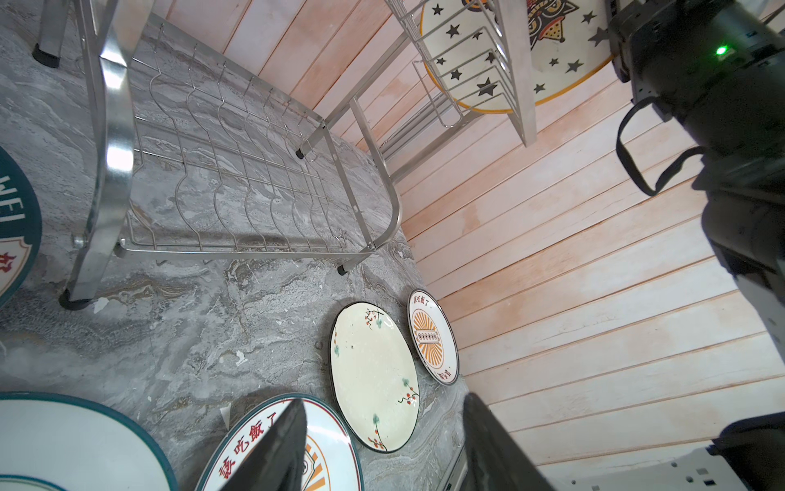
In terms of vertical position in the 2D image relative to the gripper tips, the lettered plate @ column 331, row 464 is further down.
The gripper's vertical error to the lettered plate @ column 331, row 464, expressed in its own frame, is 23.8 centimeters down.
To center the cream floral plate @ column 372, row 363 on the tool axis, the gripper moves 2.1 centimeters to the left and 24.6 centimeters down.
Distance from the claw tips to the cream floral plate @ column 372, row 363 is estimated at 34.4 centimeters.
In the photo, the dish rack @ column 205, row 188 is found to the left of the gripper.
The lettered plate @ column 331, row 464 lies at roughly 29.7 centimeters from the camera.
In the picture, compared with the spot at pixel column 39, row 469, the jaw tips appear higher.
